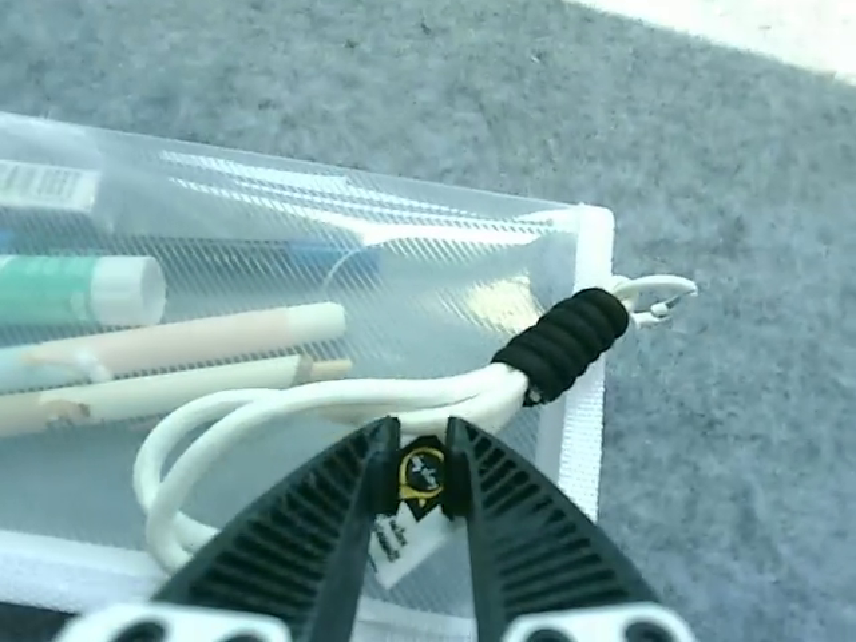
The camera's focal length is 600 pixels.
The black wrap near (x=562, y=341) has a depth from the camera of 0.148m.
